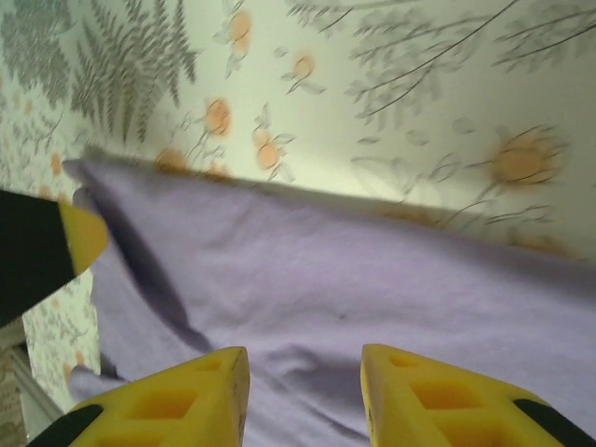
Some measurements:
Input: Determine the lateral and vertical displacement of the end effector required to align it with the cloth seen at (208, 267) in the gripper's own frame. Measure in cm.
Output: 5.5 left / 4.2 down
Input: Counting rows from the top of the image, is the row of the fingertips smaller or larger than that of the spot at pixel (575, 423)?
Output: smaller
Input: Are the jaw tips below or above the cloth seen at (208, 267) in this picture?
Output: below
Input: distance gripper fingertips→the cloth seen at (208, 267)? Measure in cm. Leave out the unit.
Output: 13.3
